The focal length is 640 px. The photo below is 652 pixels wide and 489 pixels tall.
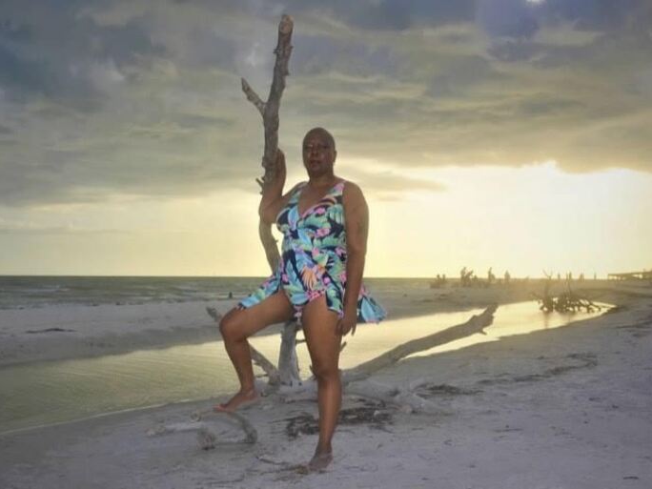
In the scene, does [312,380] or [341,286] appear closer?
[341,286]

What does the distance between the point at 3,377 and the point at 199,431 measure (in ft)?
23.5

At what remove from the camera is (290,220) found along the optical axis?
14.1 ft

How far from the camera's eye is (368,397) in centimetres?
647

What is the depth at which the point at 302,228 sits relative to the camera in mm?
4208

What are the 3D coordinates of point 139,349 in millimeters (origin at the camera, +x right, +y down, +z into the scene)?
(-4457, 2507, 15265)

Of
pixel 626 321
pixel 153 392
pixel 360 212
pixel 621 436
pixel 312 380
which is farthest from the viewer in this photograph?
pixel 626 321

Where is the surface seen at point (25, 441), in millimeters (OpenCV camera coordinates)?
(-2914, 1912, 6159)

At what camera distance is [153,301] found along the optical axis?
124 feet

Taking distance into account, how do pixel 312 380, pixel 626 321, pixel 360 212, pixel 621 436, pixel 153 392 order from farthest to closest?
pixel 626 321
pixel 153 392
pixel 312 380
pixel 621 436
pixel 360 212

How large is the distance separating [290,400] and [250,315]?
2370 millimetres

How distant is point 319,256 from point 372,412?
2.59 metres

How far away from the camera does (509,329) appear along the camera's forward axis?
19.4m

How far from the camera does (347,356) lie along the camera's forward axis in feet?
42.7

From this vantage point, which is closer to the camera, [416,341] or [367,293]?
[367,293]

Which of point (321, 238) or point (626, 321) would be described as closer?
point (321, 238)

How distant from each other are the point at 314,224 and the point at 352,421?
2417mm

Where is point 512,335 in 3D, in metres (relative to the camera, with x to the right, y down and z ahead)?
(4.90, 2.38, 17.03)

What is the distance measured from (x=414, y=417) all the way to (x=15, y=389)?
6.65 metres

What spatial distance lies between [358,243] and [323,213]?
0.30 m

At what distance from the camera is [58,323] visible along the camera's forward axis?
62.5ft

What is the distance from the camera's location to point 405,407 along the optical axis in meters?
6.11

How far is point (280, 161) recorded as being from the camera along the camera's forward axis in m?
4.76
